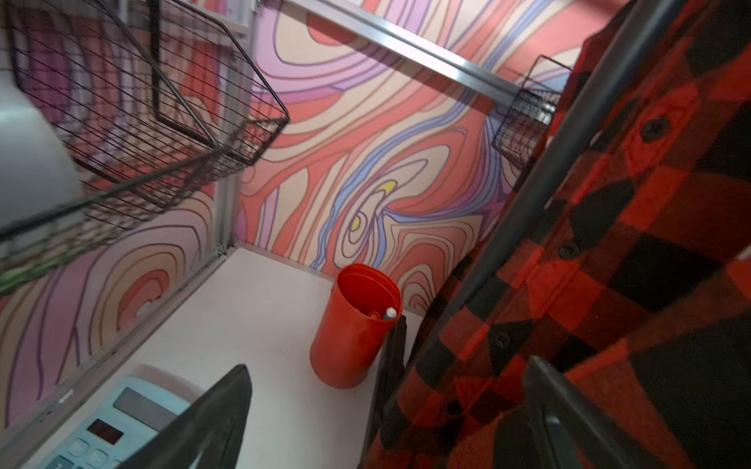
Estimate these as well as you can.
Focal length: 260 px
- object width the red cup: 94 mm
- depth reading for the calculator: 270 mm
